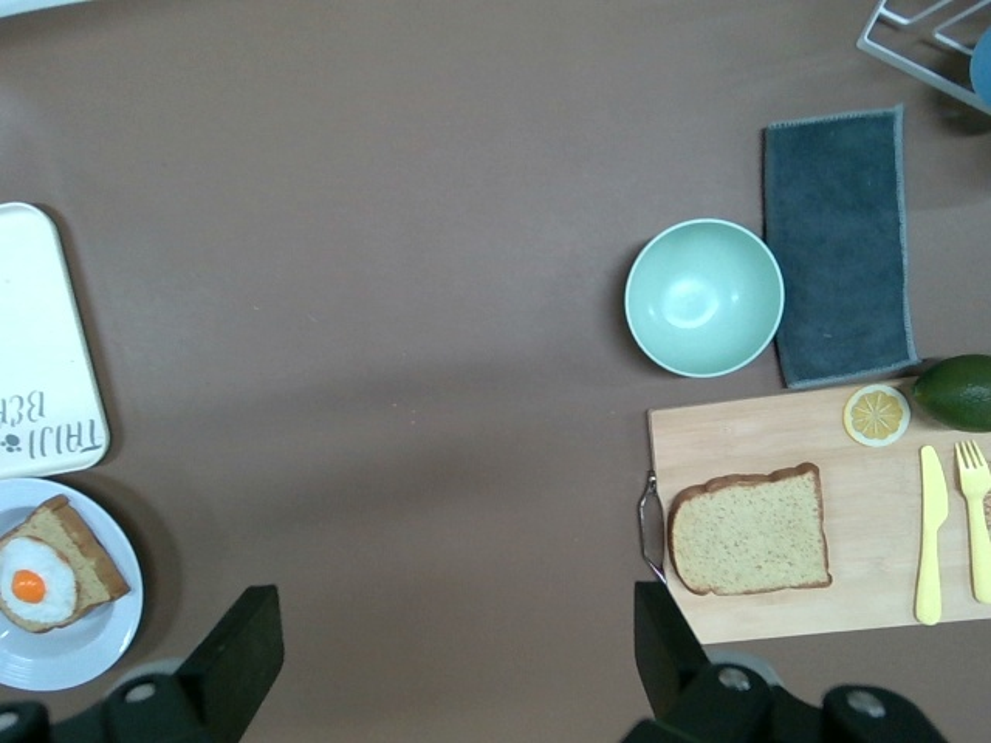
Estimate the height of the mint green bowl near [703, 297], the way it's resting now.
Roughly 44 mm
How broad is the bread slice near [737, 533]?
Roughly 140 mm
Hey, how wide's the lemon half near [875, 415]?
Roughly 59 mm
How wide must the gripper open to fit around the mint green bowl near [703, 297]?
Roughly 132 mm
